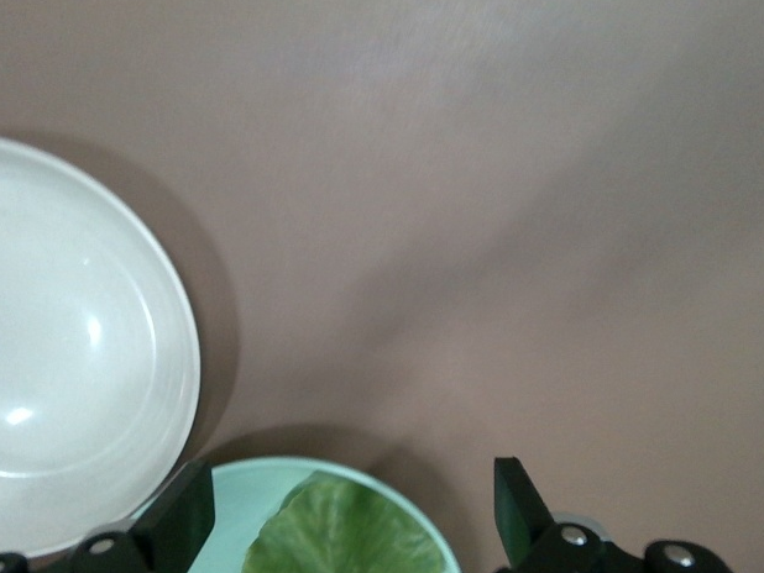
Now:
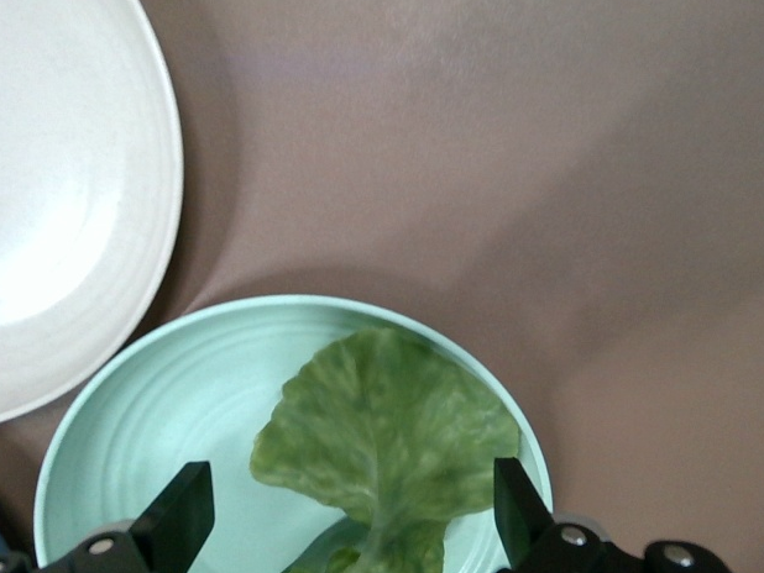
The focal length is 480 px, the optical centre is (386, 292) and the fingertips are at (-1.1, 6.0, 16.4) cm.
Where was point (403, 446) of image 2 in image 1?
[354, 564]
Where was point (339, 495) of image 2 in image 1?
out of view
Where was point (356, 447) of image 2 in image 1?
[320, 567]
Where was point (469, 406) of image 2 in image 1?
[404, 532]
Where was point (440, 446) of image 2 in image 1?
[382, 561]
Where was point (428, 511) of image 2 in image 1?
out of view
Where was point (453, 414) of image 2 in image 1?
[392, 537]
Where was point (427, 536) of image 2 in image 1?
out of view
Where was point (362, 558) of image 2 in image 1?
out of view
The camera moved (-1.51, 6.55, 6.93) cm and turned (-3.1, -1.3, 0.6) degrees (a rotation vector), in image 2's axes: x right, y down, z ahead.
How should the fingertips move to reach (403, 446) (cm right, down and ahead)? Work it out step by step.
Match in image 1: (354, 564)
Lens distortion: small
Without the rotation = (354, 564) rotated by (3.1, 1.3, -0.6) degrees = (368, 531)
Shift in y = 531 - 446 = 85 px
Pixels from centre = 531 - 292 = 239 px
Depth = (focal length * move down - pixels from centre * move ahead) / shift = (480 * 6.55 - 239 * 6.93) / 85 = (3144 - 1656.27) / 85 = 1487.73 / 85 = 17.5 cm
Right of the camera = (x - centre x) * depth / focal length = (403 - 386) * 17.5 / 480 = 0.6 cm
Down from the camera = (y - centre y) * depth / focal length = (446 - 292) * 17.5 / 480 = 5.6 cm
From the fingertips = (right, down, depth) - fingertips = (0.6, 5.6, 17.5) - (-1.1, 6.0, 16.4) = (1.7, -0.4, 1.1) cm
Would closing now pinch that exact spot? maybe
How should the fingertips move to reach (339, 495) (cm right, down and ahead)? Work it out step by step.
Match in image 1: out of view, so can't triangulate
Depth by eye ~ 17.2 cm
Right of the camera = (x - centre x) * depth / focal length = (339 - 386) * 17.2 / 480 = -1.7 cm
Down from the camera = (y - centre y) * depth / focal length = (495 - 292) * 17.2 / 480 = 7.3 cm
From the fingertips = (right, down, depth) - fingertips = (-1.7, 7.3, 17.2) - (-1.1, 6.0, 16.4) = (-0.6, 1.3, 0.8) cm
Would closing now pinch that exact spot? maybe
